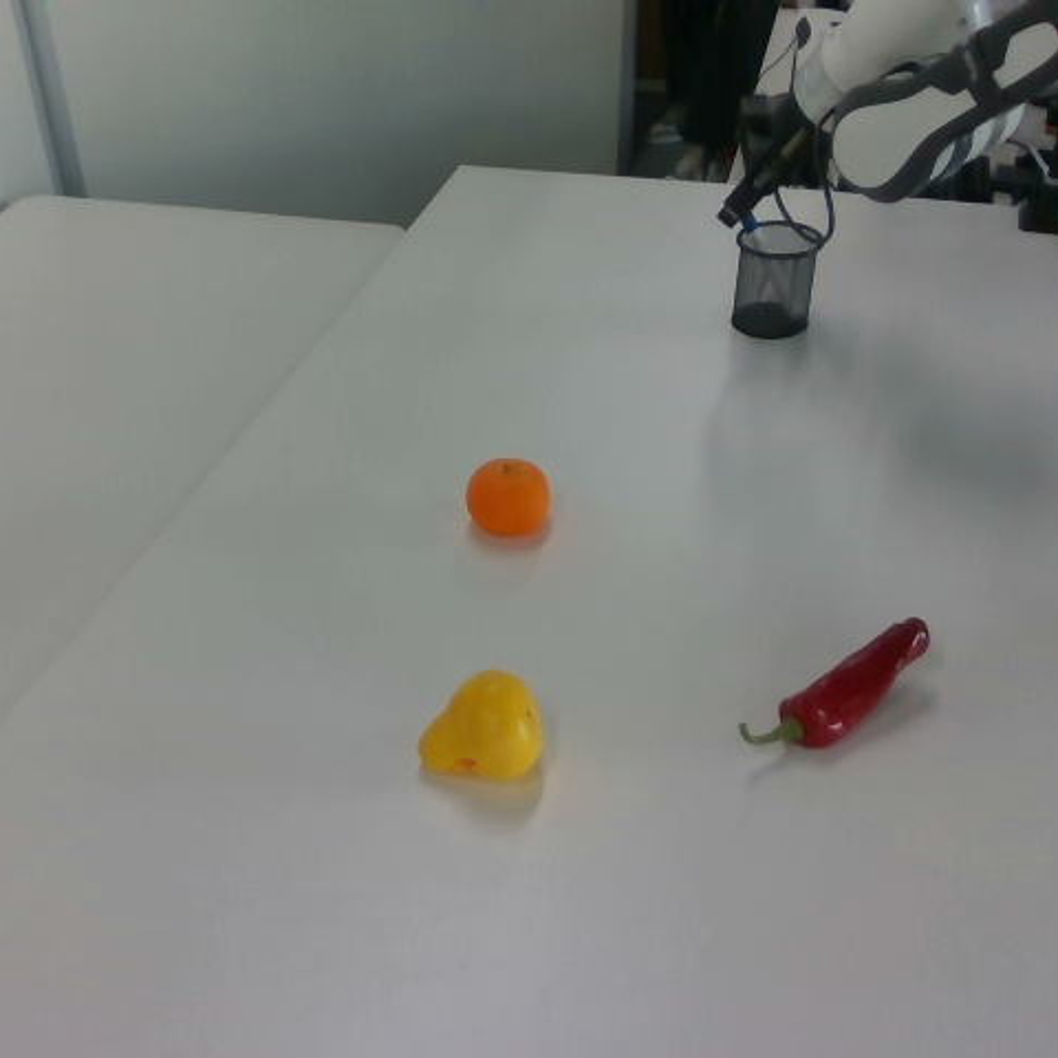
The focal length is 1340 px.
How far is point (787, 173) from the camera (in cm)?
134.0
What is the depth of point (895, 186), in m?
1.12
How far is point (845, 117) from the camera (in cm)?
112.1
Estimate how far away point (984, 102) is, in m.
1.03
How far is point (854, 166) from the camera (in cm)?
112.5
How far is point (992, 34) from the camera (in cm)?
100.5
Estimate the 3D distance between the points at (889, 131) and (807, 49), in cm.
20.3
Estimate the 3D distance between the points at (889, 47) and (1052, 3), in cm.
19.5
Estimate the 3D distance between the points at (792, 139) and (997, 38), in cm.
29.5
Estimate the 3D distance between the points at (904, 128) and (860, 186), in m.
0.07
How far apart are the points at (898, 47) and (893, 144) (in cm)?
11.6
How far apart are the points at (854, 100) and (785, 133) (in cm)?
17.6
